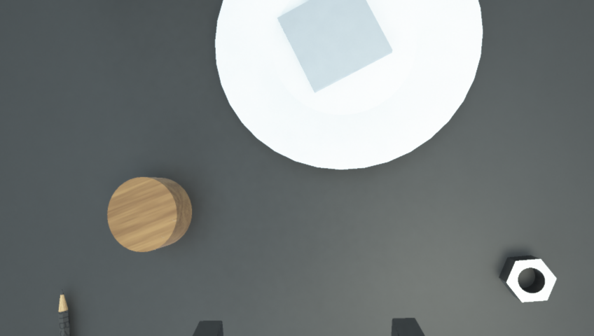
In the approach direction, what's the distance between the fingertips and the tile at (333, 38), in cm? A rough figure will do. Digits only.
16
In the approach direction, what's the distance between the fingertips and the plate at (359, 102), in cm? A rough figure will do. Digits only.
15
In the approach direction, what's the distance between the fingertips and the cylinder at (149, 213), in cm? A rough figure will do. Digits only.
12
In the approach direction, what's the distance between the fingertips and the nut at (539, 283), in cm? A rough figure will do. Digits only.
9
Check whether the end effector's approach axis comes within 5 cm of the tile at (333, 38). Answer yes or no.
no
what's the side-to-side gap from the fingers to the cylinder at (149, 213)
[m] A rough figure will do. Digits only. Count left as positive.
0.11
